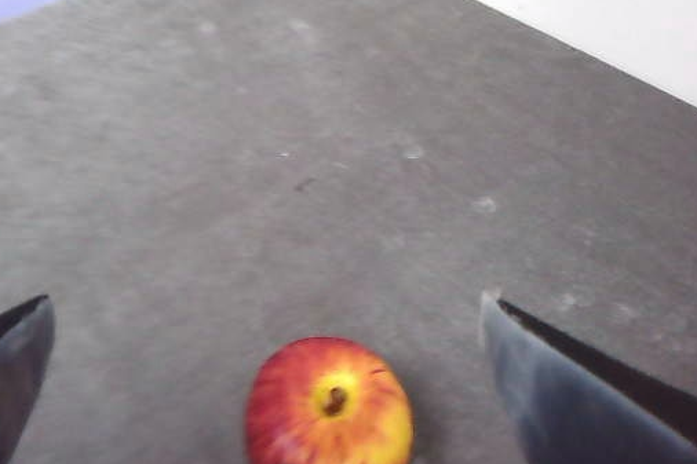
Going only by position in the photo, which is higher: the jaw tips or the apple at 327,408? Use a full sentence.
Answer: In the photo, the jaw tips appear higher than the apple at 327,408.
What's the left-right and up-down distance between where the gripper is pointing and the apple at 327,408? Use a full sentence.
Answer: The alignment correction needed for the apple at 327,408 in the gripper's frame is 2.1 cm right and 10.1 cm down.
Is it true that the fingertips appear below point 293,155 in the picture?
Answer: Yes.
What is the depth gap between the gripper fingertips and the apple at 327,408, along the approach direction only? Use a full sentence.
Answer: For the fingertips to be even with the apple at 327,408, the arm must advance 8.8 cm.
